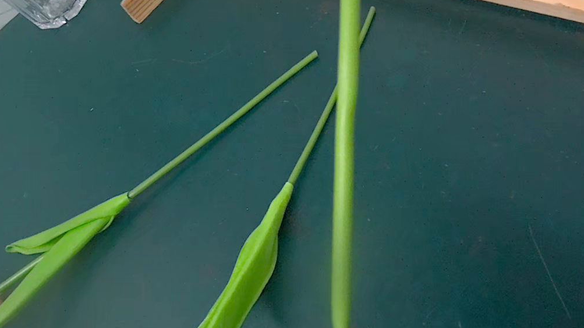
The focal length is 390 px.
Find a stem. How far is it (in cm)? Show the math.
Position in the image: (310, 56)
Opposite edges: (128, 198), (317, 53)
Size in the image = √((317 − 128)² + (198 − 53)²) = 238 px
True size ≈ 18.3 cm
Distance = focal length × true size / size in the image = 390 × 18.3 / 238 = 30.0 cm
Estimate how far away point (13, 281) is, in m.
0.28
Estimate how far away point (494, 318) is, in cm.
20.2
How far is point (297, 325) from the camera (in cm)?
22.4
